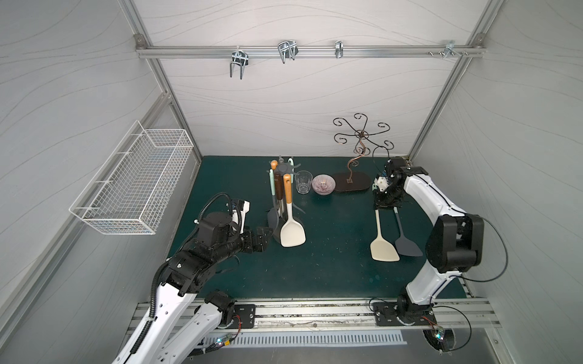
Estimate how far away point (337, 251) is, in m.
0.901
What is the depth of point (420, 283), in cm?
60.7
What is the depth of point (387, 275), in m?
0.844
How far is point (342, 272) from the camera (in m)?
0.847
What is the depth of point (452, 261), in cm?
48.8
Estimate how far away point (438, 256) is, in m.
0.501
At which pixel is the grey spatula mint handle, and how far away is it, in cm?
(402, 243), 92.2 cm
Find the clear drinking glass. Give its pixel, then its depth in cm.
(303, 178), 108.5 cm
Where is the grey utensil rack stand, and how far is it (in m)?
(284, 168), 0.648 m
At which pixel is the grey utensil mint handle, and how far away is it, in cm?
(273, 213), 88.5 cm
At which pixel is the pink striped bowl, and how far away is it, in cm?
(323, 184), 110.1 cm
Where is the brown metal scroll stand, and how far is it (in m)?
(349, 181), 1.111 m
